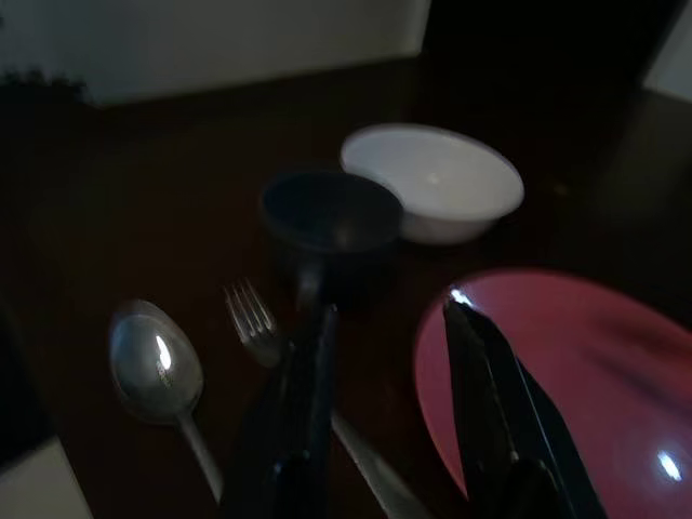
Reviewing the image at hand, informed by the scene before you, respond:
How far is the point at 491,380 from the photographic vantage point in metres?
0.078

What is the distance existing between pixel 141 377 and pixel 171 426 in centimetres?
3.2

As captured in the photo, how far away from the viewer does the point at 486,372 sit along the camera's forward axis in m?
0.081

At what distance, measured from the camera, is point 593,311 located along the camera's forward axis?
315 mm

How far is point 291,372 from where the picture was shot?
0.264 feet

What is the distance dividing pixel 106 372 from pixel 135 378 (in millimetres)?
29

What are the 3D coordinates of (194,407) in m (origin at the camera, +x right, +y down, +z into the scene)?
(-0.088, 0.083, 0.242)

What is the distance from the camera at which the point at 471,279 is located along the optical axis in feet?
1.051

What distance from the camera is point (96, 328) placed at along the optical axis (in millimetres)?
276

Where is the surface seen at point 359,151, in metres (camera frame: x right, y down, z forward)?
(0.007, -0.097, 0.404)

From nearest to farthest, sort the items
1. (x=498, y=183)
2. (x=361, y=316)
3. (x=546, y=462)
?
(x=546, y=462) < (x=361, y=316) < (x=498, y=183)

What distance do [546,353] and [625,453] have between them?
70 millimetres

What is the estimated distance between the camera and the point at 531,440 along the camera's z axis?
0.068 meters

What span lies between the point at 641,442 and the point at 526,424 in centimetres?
24.3

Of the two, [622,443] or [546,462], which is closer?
[546,462]

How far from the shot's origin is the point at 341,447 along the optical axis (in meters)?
0.236

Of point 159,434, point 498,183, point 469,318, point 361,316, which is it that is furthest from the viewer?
point 498,183

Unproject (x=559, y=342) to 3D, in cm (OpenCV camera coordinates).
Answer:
(14.1, 5.8, 29.9)

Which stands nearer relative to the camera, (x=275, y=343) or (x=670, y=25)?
(x=275, y=343)

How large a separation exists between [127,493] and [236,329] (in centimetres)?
10.5

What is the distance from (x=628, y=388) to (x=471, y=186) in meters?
0.213

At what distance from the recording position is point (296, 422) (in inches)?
2.78

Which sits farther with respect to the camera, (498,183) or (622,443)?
(498,183)
